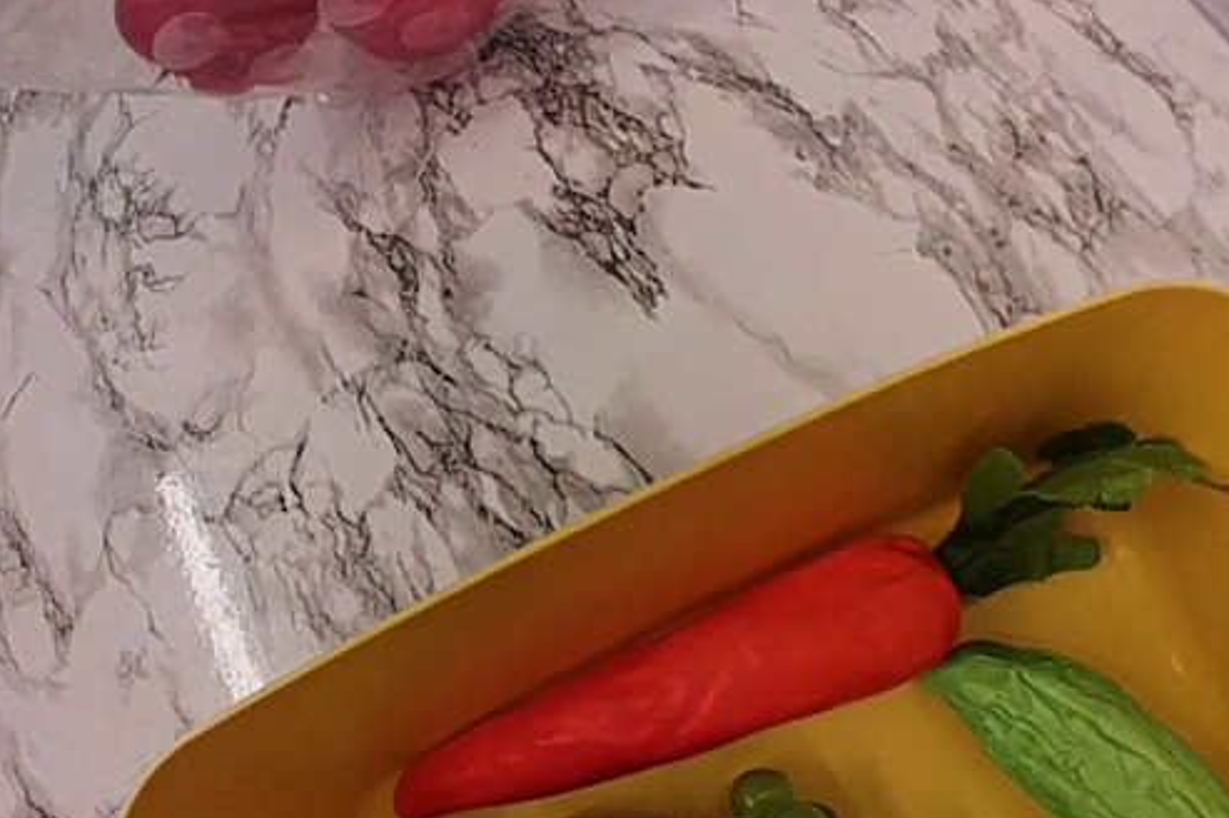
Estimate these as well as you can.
For a 2 cm opening, is the red pepper @ (851, 624) narrow enough? (Y/N) Answer: N
How far back from the lens is the green bumpy vegetable @ (1060, 729), in cm? Use a full sentence. Answer: The green bumpy vegetable @ (1060, 729) sits 21.3 cm from the camera.
